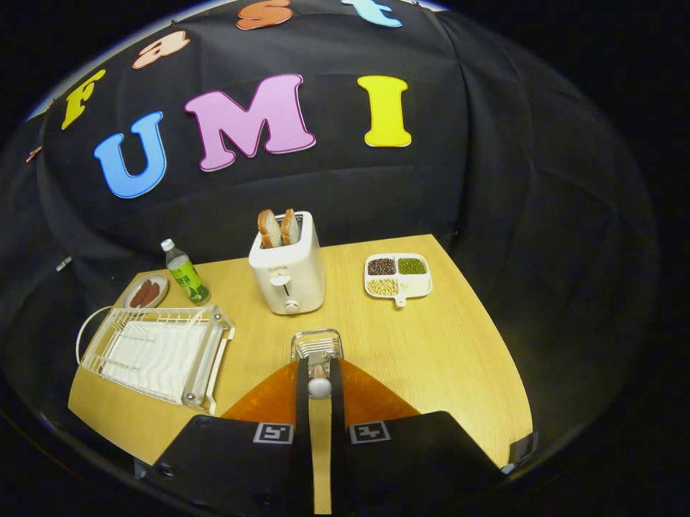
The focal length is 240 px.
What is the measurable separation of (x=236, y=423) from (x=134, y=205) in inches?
34.70

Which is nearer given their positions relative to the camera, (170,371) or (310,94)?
(170,371)

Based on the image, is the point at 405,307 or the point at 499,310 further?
the point at 499,310

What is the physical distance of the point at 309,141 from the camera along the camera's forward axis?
23.05 inches

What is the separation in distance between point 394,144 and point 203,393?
85.6 centimetres

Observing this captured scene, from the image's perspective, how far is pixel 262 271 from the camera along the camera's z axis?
399 millimetres

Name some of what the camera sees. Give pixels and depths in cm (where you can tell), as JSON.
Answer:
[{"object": "wooden table", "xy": [430, 345], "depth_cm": 37.8}, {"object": "spoon", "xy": [320, 388]}, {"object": "green-labelled bottle", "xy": [186, 273], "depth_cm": 46.0}, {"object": "white dish rack", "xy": [157, 351], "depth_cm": 37.1}, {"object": "small wire basket", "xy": [315, 344]}, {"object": "white toaster", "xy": [288, 273], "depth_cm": 40.4}]

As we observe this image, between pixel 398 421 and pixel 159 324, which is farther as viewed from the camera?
pixel 159 324

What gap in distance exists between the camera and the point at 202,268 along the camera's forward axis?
67.1 cm

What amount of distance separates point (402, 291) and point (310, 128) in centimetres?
54.8

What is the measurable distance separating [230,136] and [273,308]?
0.549m

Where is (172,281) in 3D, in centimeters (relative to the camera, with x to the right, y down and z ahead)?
(-55.3, 8.1, 60.7)

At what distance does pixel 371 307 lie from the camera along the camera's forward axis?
1.558ft

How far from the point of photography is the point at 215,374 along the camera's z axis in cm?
33.3

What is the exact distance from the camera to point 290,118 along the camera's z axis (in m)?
0.531

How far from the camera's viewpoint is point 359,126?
0.581 m

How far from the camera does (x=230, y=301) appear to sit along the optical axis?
1.735 ft

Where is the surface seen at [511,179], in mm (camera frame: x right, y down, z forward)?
(540, -291, 572)
